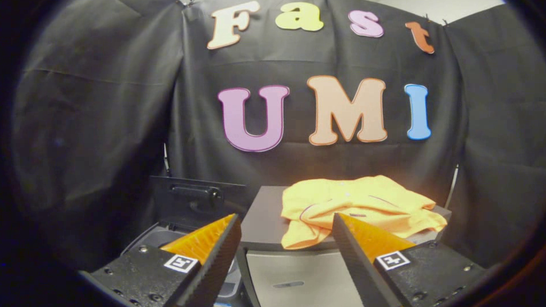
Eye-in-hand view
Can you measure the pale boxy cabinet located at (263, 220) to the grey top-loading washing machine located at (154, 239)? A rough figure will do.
Approximately 0.52m
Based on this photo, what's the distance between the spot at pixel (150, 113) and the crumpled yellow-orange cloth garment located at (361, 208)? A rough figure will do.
Approximately 0.77m
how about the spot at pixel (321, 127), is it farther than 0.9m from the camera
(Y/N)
N
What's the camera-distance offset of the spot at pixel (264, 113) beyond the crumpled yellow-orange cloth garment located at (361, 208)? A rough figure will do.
Approximately 0.48m
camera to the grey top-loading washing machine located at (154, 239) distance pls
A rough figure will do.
Approximately 0.51m
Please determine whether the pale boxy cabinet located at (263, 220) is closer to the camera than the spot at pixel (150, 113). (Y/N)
Y
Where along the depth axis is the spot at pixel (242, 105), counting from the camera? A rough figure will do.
Approximately 0.75m
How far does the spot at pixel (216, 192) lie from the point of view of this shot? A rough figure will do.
Approximately 0.54m
